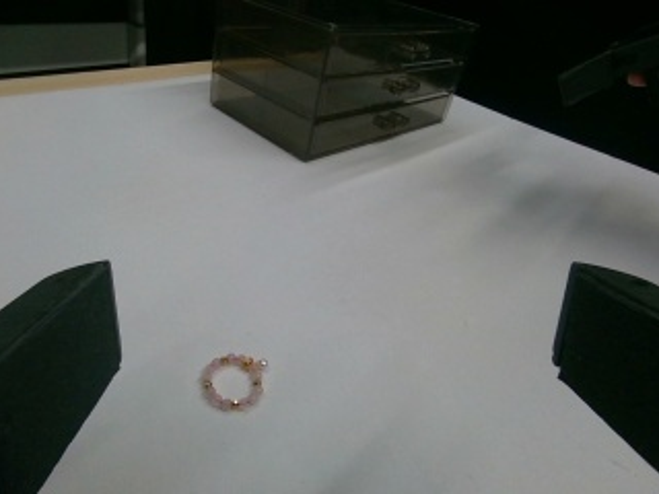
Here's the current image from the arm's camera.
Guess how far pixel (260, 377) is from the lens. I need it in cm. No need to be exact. 20 cm or so.
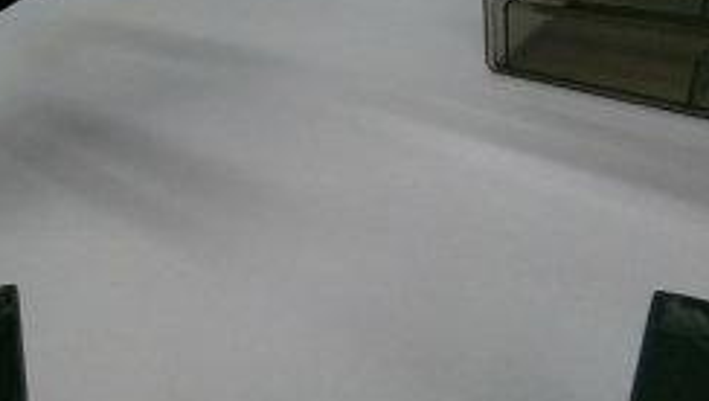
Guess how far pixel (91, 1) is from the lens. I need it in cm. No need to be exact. 50 cm or so.
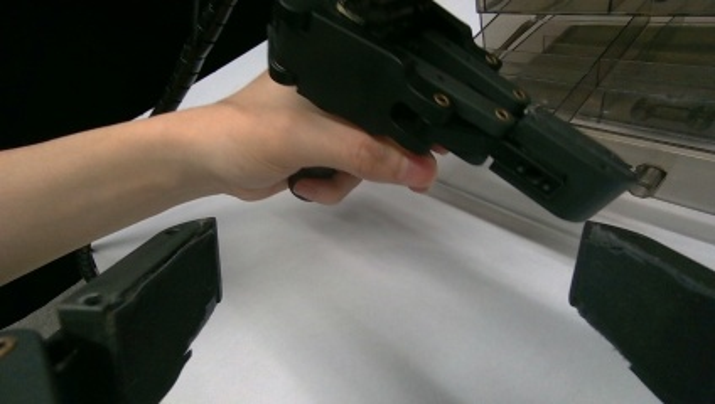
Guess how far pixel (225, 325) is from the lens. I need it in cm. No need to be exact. 21 cm or so.
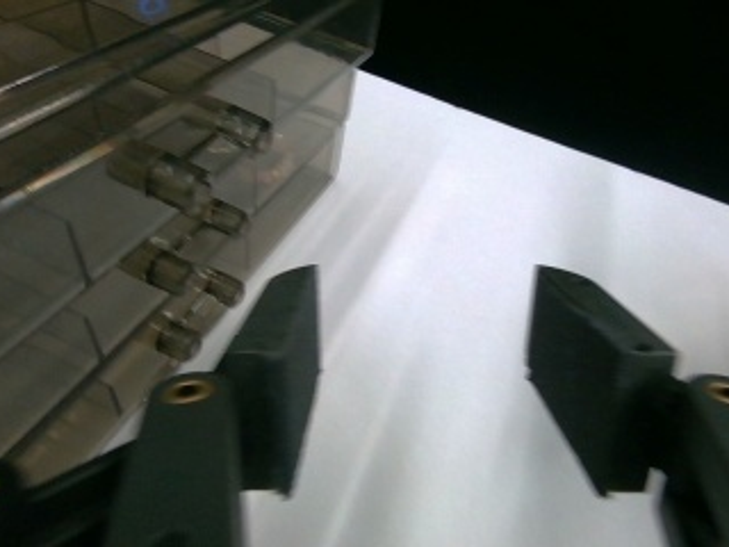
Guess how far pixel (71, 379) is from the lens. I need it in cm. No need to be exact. 12 cm or so.
